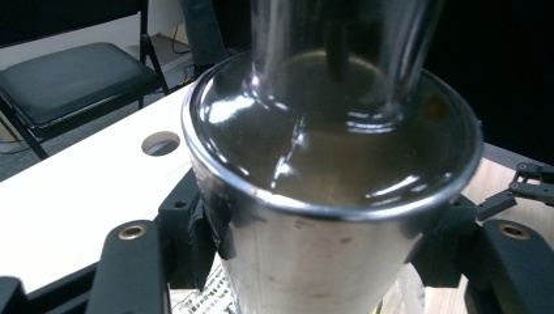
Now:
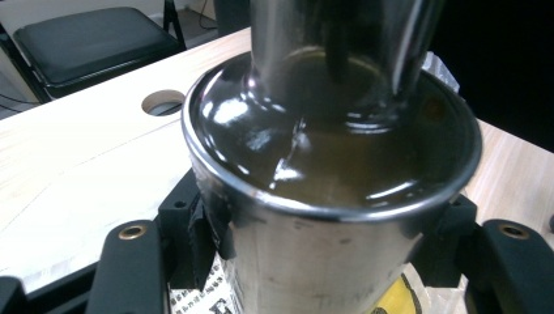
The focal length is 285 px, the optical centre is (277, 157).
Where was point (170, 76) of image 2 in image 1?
[162, 118]
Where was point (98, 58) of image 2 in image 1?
[80, 95]
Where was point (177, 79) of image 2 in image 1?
[168, 120]
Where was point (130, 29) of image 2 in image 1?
[108, 64]
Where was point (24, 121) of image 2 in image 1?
[37, 172]
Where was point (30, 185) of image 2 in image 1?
[55, 228]
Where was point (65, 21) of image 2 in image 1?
[43, 61]
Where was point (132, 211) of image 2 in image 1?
hidden
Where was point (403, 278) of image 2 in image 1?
hidden
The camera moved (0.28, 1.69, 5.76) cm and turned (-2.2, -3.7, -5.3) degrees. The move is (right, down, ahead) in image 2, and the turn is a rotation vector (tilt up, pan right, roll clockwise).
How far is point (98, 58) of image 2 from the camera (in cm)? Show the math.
Match in image 1: (80, 95)
Lens distortion: small
With the camera's turn undone = (80, 95) rotated by (2.2, 3.7, 5.3) degrees = (111, 70)
Shift in x = 111 − 98 = 13 px
Pixels from centre = 111 − 277 = -166 px
Depth = (focal length × move right − pixels from centre × move ahead) ÷ shift = (285 × 0.28 − (-166) × 5.76) ÷ 13 = (79.8 − (-956.16)) ÷ 13 = 1035.96 ÷ 13 = 79.7 cm
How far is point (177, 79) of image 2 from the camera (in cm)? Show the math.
Match in image 1: (168, 120)
Lens distortion: small
With the camera's turn undone = (168, 120) rotated by (2.2, 3.7, 5.3) degrees = (192, 101)
Shift in y = 101 − 79 = 22 px
Pixels from centre = 101 − 157 = -56 px
Depth = (focal length × move down − pixels from centre × move ahead) ÷ shift = (285 × 1.69 − (-56) × 5.76) ÷ 22 = (481.65 − (-322.56)) ÷ 22 = 804.21 ÷ 22 = 36.6 cm
